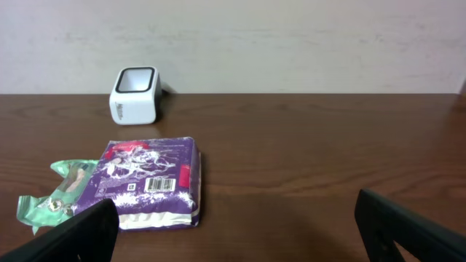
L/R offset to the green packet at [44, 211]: 198 mm to the left
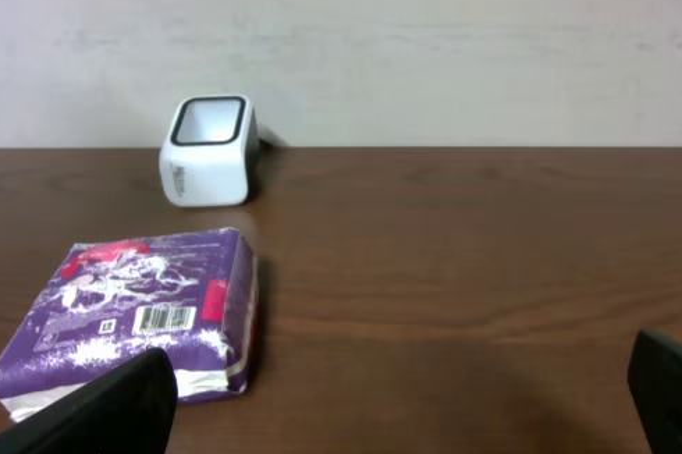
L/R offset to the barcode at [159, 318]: 134 mm to the left
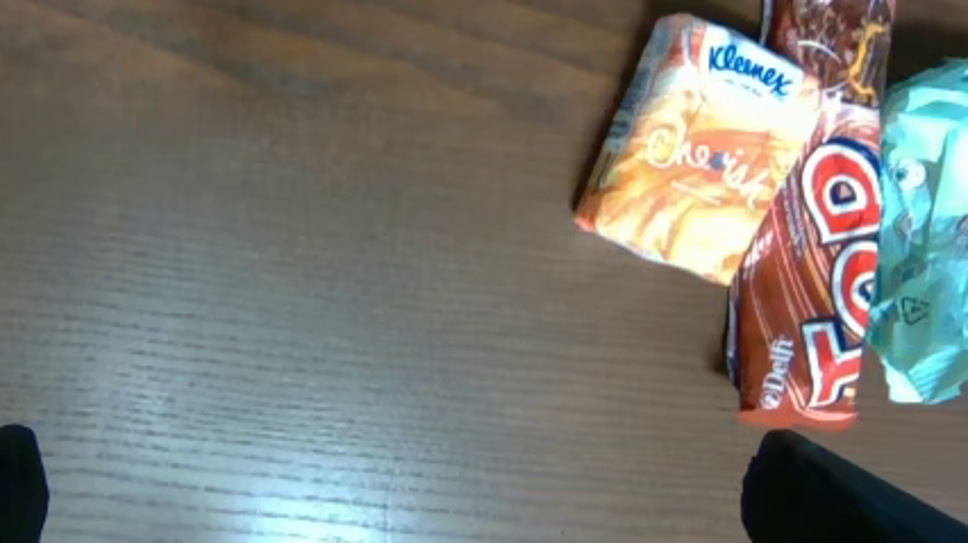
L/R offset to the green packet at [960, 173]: 185 mm to the right
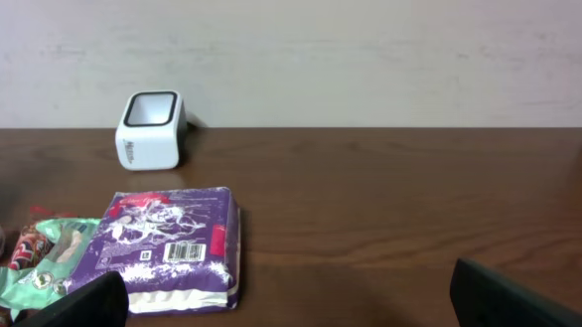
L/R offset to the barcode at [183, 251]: 78 mm to the left
